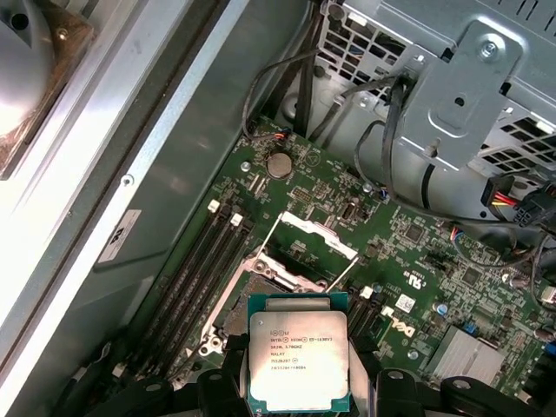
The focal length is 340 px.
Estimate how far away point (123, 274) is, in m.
0.208
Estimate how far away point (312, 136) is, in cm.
29.6
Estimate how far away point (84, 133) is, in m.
0.305
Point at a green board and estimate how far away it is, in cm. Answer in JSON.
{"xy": [321, 186], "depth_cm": 28.1}
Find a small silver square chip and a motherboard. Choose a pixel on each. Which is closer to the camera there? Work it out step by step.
Small silver square chip: pixel (298, 347), depth: about 14.3 cm
Motherboard: pixel (288, 221), depth: about 28.1 cm
Comparison: 14.3 < 28.1
Answer: small silver square chip
